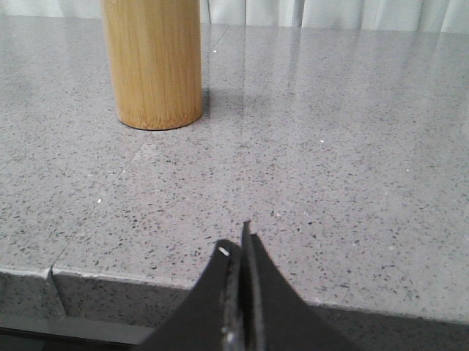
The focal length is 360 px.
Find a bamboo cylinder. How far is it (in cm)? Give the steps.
Pixel: (152, 34)
Edges: (110, 65), (200, 63)
Size in the image = √((200 − 110)² + (65 − 63)²) = 90 px
Actual size ≈ 7.5 cm
Depth = focal length × actual size ÷ size in the image = 360 × 7.5 ÷ 90 = 30.0 cm
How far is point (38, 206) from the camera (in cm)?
23.0
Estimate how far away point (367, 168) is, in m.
0.272
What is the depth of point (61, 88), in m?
0.407
